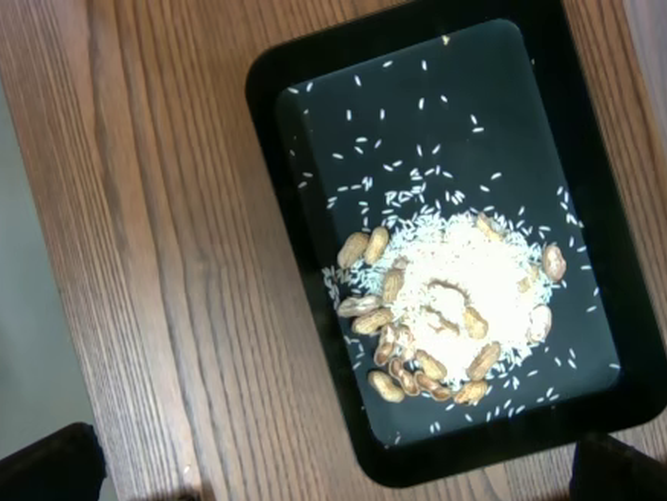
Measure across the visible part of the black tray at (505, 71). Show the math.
Physical size ~ 19.3 cm
Opposite edges: (304, 279), (614, 186)
Apparent size = sqrt((614 - 304)**2 + (279 - 186)**2) = 324 px
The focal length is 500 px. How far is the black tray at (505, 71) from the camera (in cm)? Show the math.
Distance from the camera = focal length * physical size / apparent size = 500 * 19.3 / 324 = 29.8 cm
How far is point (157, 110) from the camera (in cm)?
33.4
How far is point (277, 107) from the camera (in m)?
0.33
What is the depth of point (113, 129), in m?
0.34
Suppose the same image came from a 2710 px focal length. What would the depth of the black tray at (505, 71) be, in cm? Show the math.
Distance from the camera = focal length * physical size / apparent size = 2710 * 19.3 / 324 = 161.4 cm
